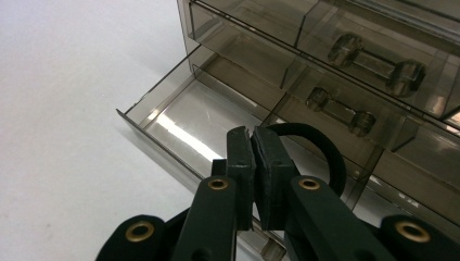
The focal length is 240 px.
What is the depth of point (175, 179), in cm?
16.0
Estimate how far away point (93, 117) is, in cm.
18.3
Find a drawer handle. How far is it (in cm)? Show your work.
Pixel: (403, 74)
Opposite edges: (334, 43), (419, 85)
Span in pixels = √((419 − 334)² + (85 − 43)²) = 95 px
True span ≈ 3.5 cm
Distance from the camera = focal length × true span ÷ span in pixels = 240 × 3.5 ÷ 95 = 8.8 cm
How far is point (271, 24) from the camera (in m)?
0.12
